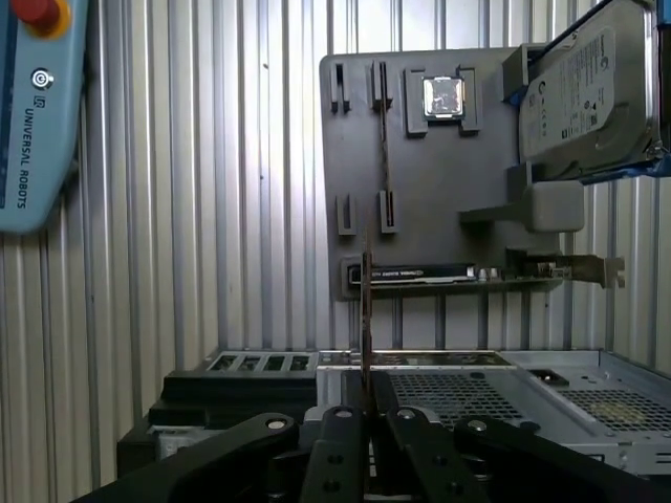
depth at the surface at 599,190	37.1 centimeters.
depth at the surface at 567,230	22.8 centimeters.
the surface at 382,153 to the grey holder at 440,178 straight line	5.6 centimeters.
